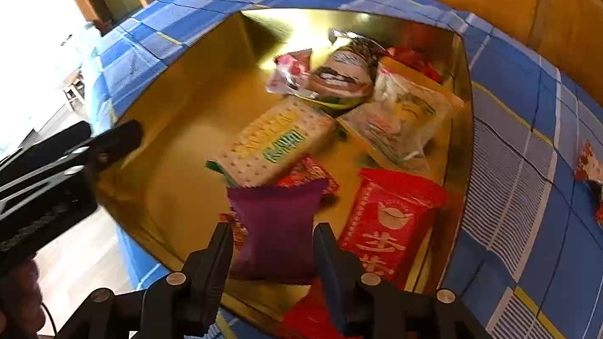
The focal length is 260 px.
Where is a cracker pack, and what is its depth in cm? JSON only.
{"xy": [278, 140], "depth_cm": 19.6}
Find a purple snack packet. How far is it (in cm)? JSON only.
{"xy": [278, 229], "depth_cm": 13.9}
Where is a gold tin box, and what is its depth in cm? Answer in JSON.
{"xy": [177, 93], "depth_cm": 27.7}
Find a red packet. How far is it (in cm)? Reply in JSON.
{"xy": [392, 224], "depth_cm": 13.5}
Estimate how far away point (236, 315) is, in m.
0.102
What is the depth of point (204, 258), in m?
0.087
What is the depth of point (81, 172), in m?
0.081
